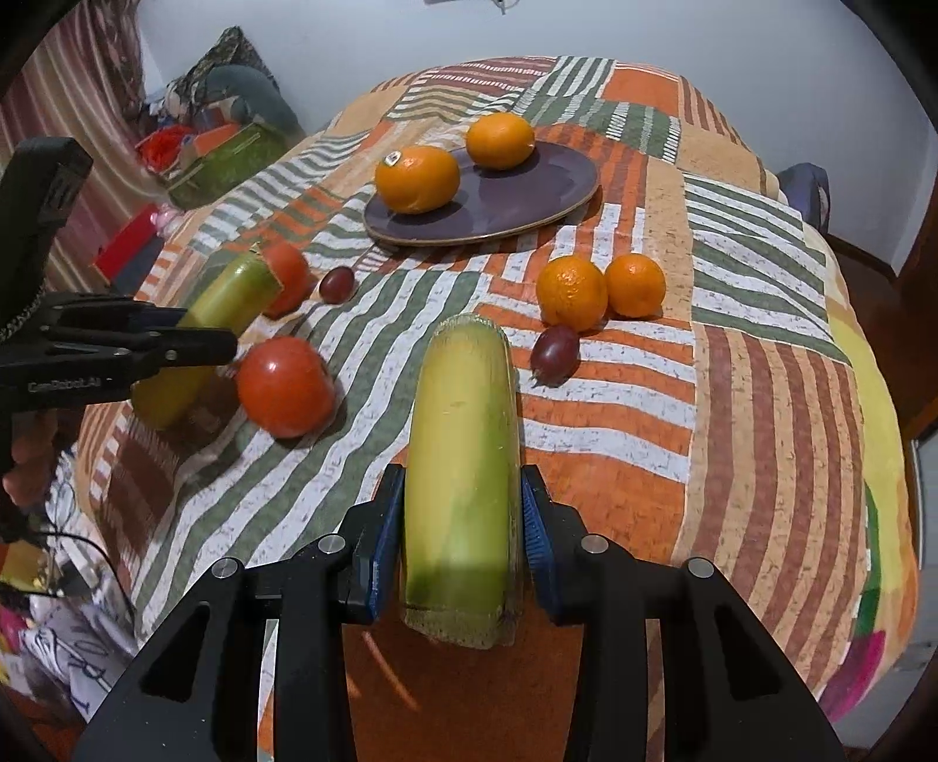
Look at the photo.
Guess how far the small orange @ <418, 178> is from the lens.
22.8 centimeters
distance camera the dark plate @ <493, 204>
24.9 centimeters
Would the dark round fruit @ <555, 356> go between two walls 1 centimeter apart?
no
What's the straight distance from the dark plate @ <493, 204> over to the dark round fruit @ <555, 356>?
16.3 centimeters
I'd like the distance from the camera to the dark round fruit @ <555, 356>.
14.6 centimeters
